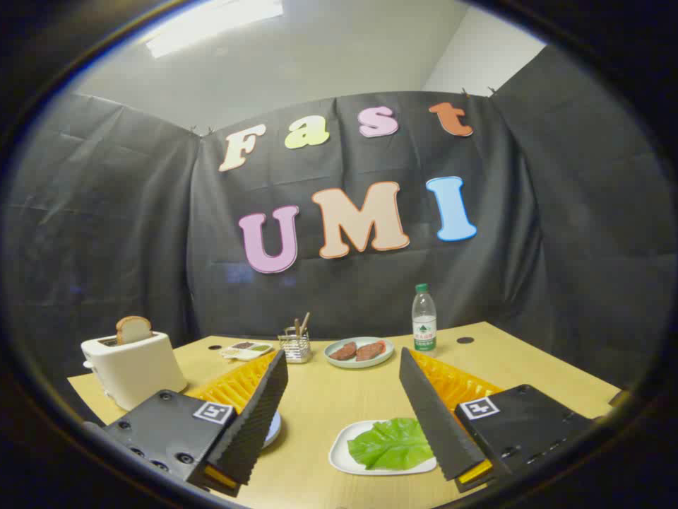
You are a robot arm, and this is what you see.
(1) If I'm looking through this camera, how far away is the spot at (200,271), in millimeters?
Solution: 1056mm
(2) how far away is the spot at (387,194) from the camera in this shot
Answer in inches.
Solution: 37.6in
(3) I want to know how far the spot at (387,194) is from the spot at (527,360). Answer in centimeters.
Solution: 86.9cm
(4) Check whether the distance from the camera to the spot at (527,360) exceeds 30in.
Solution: no
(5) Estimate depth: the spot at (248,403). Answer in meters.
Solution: 0.076m
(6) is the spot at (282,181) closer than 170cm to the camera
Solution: yes
